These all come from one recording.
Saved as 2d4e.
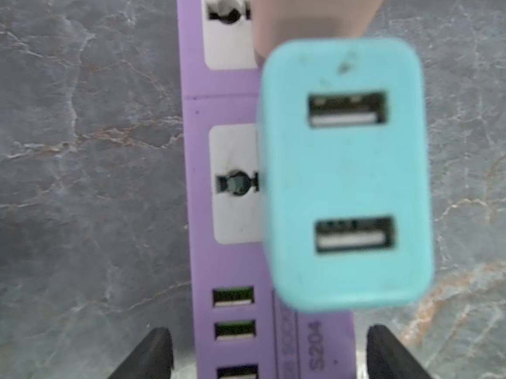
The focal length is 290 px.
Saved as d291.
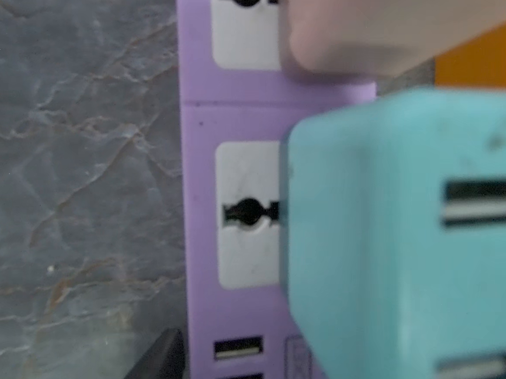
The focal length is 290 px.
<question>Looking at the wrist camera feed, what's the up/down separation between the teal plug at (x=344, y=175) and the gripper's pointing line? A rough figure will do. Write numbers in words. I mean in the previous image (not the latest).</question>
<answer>up by seven centimetres</answer>
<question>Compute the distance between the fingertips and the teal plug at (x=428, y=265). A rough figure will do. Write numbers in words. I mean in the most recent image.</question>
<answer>eight centimetres</answer>
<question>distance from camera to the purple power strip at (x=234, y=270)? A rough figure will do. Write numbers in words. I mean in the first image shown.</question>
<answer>nine centimetres</answer>
